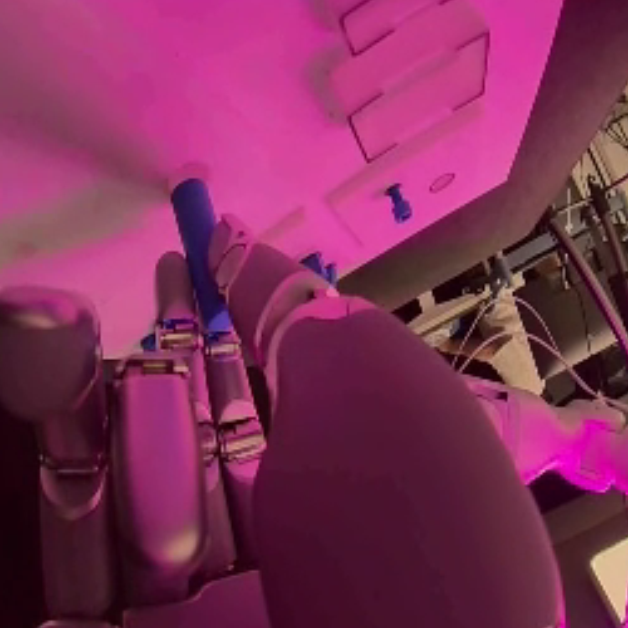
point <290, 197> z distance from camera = 20 cm
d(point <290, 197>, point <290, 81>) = 8 cm
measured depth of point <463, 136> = 21 cm
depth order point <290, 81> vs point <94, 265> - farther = point <94, 265>
